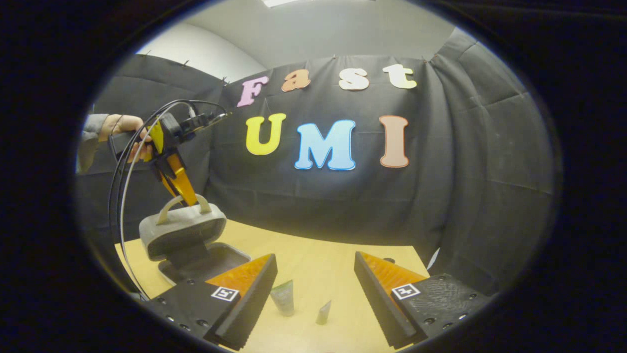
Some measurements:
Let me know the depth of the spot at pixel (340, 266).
In this image, the depth of the spot at pixel (340, 266) is roughly 472 millimeters.
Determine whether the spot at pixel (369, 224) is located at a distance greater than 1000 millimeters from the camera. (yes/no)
no
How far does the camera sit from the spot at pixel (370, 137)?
The distance from the camera to the spot at pixel (370, 137) is 763 millimeters.
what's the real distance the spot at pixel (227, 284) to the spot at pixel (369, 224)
The Euclidean distance from the spot at pixel (227, 284) to the spot at pixel (369, 224) measures 785 millimeters.
